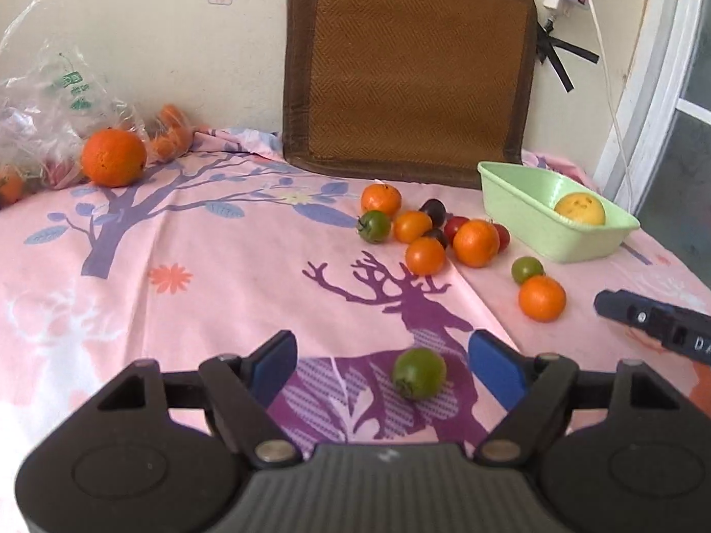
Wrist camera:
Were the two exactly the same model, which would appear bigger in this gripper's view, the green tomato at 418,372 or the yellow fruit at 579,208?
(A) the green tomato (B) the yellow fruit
A
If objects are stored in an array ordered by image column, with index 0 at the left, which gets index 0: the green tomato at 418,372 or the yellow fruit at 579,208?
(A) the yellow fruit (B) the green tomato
B
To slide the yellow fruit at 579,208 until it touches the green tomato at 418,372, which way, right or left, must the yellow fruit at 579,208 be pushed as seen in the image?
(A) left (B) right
A
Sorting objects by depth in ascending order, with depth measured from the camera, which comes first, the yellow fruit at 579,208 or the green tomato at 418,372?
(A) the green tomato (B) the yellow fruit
A
